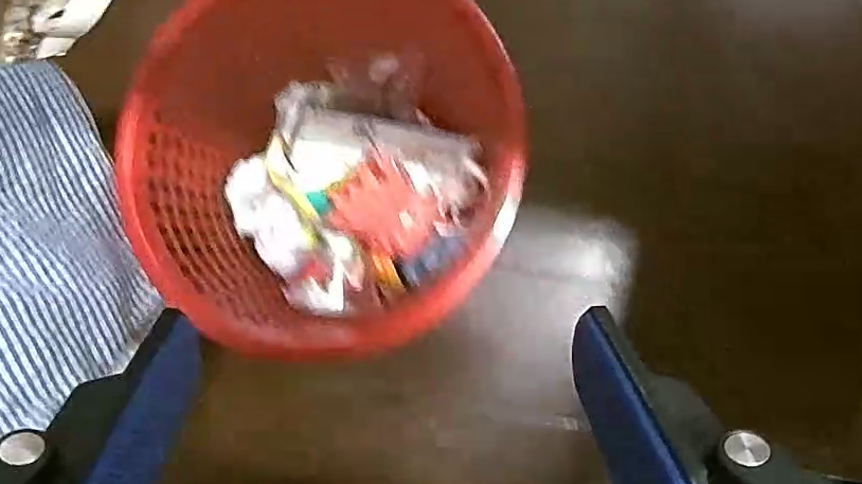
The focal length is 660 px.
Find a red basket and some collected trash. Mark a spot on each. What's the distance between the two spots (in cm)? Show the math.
Red basket: at (306, 5), depth ≈ 36.5 cm
Collected trash: at (359, 197), depth ≈ 34.8 cm
Difference across the image ≈ 11.2 cm
Depth difference = 36.5 - 34.8 = 1.7 cm
Distance = sqrt(difference across the image^2 + depth difference^2) = sqrt(11.2^2 + 1.7^2) = 11.3 cm
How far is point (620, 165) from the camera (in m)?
0.459
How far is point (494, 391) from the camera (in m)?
0.443
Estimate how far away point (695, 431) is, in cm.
7.7
